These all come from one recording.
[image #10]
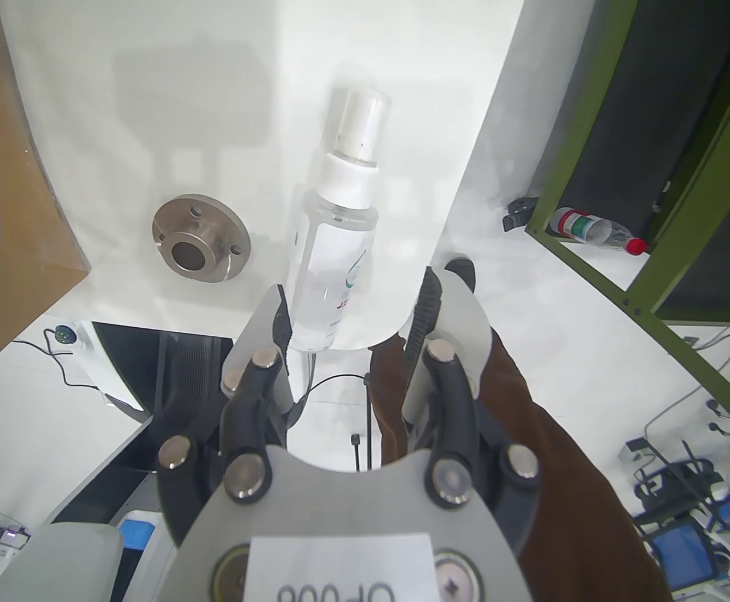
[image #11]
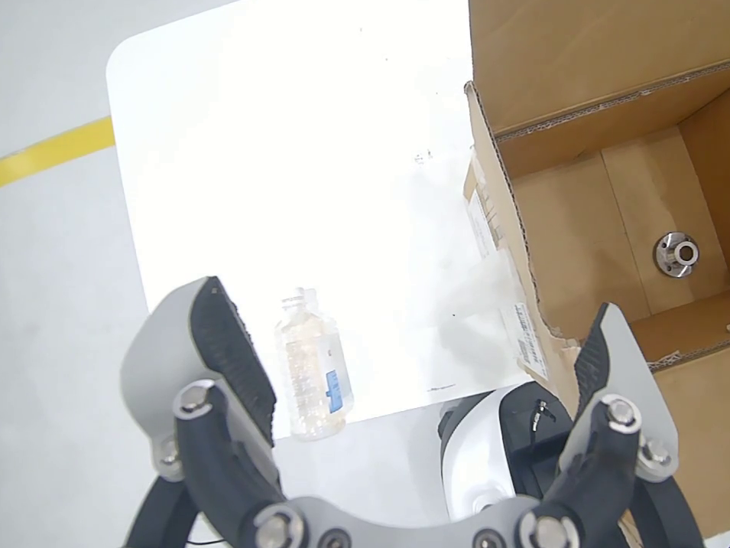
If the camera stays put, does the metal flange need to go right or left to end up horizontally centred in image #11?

left

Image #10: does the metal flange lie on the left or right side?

left

